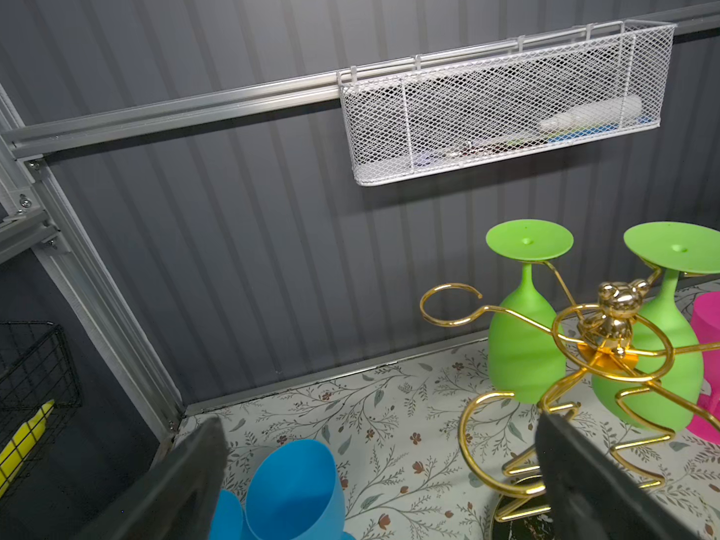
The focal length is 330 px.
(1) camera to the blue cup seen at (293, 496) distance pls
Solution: about 349 millimeters
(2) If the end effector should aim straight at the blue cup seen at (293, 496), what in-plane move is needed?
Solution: 90 millimeters to the left and 290 millimeters down
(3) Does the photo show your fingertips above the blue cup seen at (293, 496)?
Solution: yes
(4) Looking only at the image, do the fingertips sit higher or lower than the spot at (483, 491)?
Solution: higher
